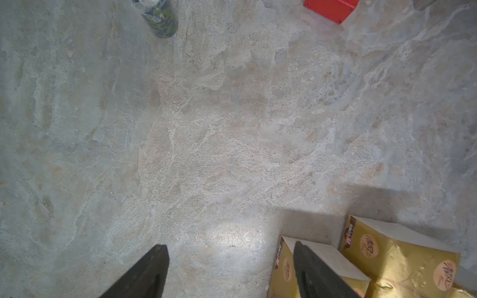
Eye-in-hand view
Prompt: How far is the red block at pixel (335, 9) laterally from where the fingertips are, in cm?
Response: 13.1 cm right

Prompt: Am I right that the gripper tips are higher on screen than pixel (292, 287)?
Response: yes

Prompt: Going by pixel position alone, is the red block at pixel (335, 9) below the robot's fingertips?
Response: no

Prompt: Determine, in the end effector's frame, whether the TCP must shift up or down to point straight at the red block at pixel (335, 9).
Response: up

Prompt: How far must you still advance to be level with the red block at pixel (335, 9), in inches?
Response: 8.1 in

